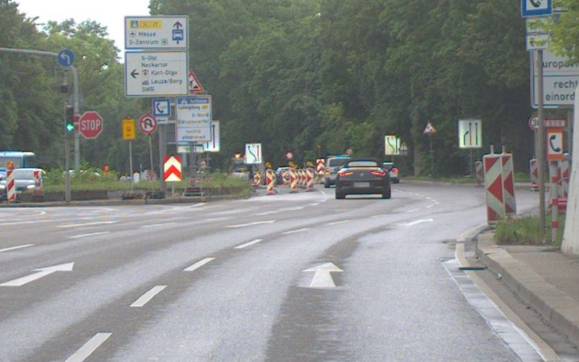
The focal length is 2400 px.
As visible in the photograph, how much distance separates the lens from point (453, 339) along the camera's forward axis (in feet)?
59.3

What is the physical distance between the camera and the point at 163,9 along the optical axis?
78777 millimetres

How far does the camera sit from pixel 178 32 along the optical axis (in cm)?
7879

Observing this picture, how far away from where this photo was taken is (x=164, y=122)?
72330 millimetres

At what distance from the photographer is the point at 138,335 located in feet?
60.5

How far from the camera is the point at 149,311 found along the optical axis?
827 inches

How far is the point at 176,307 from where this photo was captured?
21110 mm

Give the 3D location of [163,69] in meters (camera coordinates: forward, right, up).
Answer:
(78.76, -4.13, 3.63)

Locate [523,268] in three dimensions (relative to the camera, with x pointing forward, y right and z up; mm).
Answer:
(25929, 2526, -940)

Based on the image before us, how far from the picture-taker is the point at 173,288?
2384 centimetres

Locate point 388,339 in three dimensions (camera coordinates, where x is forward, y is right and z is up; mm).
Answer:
(18024, 749, -1179)

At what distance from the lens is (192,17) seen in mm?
78833
